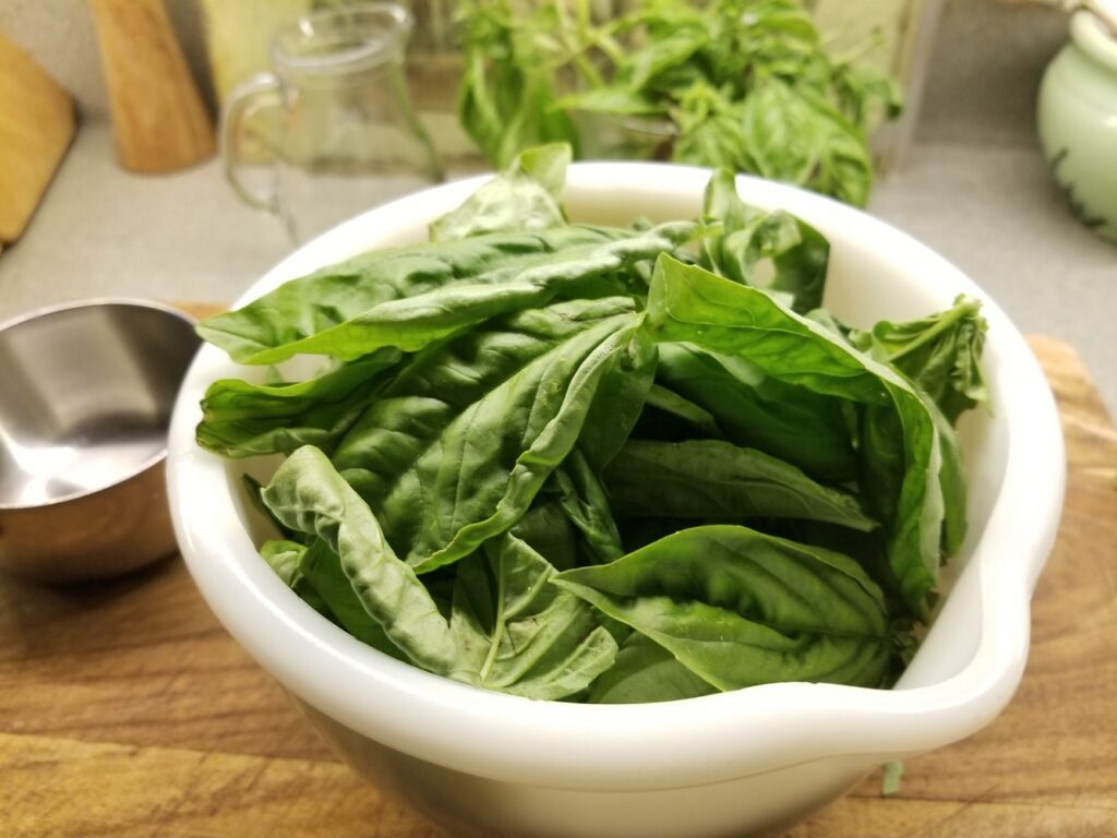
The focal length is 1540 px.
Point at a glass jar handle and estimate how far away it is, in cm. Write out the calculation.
Pixel: (236, 133)
Opposite edges: (247, 203), (249, 79)
Size in the image = √((249 − 247)² + (203 − 79)²) = 124 px
True size ≈ 4.7 cm
Depth = focal length × true size / size in the image = 1540 × 4.7 / 124 = 58.4 cm
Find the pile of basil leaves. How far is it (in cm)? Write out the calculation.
Pixel: (605, 453)
Opposite edges: (203, 408), (963, 492)
Size in the image = √((963 − 203)² + (492 − 408)²) = 765 px
True size ≈ 15.8 cm
Depth = focal length × true size / size in the image = 1540 × 15.8 / 765 = 31.8 cm
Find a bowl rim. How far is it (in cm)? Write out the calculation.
Pixel: (650, 726)
Opposite edges: (201, 585), (1032, 585)
Size in the image = 1032 − 201 = 831 px
True size ≈ 15.7 cm
Depth = focal length × true size / size in the image = 1540 × 15.7 / 831 = 29.1 cm
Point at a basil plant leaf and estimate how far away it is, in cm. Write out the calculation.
Pixel: (412, 292)
Opposite edges: (207, 339), (687, 229)
Size in the image = √((687 − 207)² + (339 − 229)²) = 492 px
True size ≈ 10.8 cm
Depth = focal length × true size / size in the image = 1540 × 10.8 / 492 = 33.8 cm
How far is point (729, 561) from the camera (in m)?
0.311
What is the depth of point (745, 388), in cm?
32.9
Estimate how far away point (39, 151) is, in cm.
66.1
